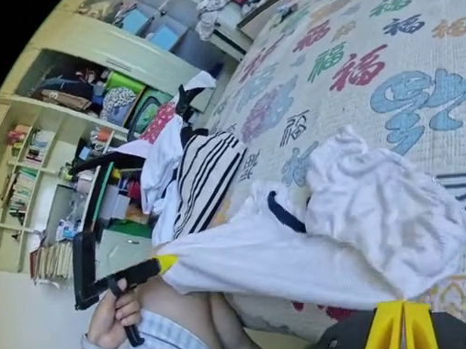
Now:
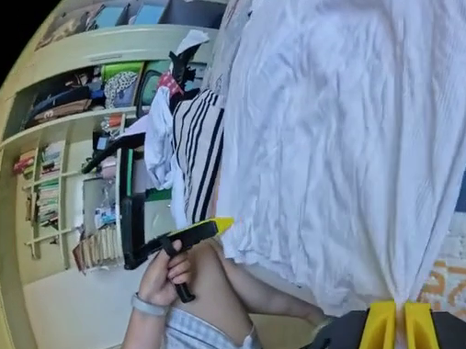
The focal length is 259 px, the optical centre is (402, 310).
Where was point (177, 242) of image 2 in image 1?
moved
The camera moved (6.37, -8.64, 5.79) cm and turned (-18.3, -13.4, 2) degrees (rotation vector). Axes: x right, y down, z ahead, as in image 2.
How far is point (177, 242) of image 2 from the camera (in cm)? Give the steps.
Same point in image 1: it moved, so can't triangulate
Depth ≈ 32.0 cm
